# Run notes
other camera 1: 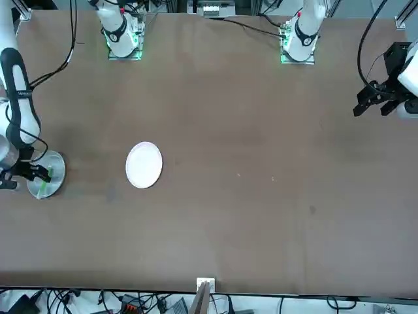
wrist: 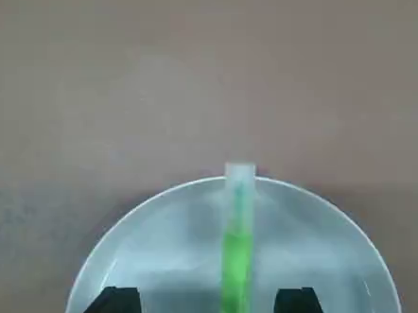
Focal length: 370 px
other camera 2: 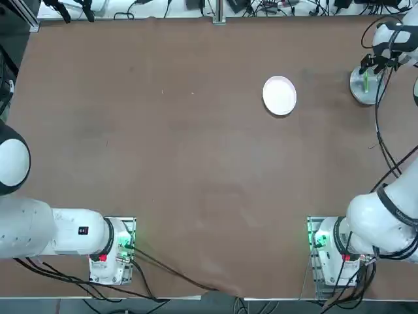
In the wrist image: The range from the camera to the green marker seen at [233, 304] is 194 mm.
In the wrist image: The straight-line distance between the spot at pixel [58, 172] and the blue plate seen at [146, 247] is 66 mm.
